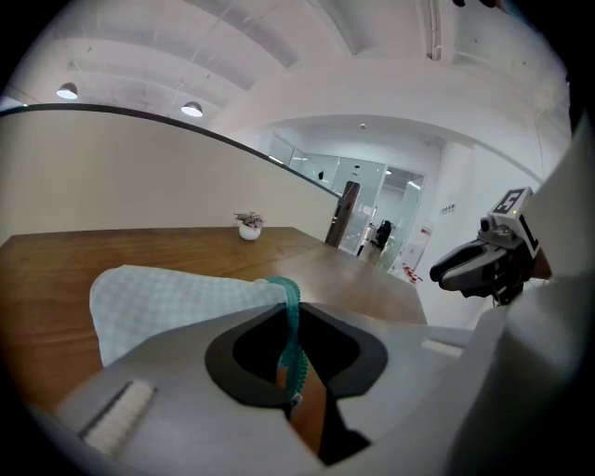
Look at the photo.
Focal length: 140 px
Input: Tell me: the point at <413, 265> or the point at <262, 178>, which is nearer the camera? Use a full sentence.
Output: Between the point at <262, 178> and the point at <413, 265>, the nearer to the camera turns out to be the point at <262, 178>.
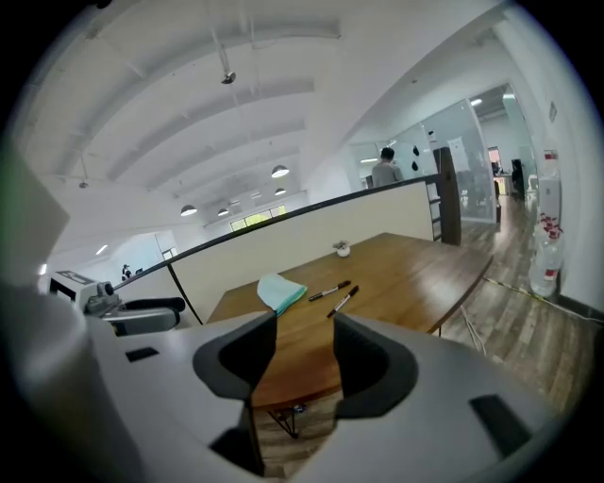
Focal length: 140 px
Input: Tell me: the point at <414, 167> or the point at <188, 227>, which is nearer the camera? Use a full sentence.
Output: Between the point at <188, 227> and the point at <414, 167>, the nearer to the camera turns out to be the point at <414, 167>.
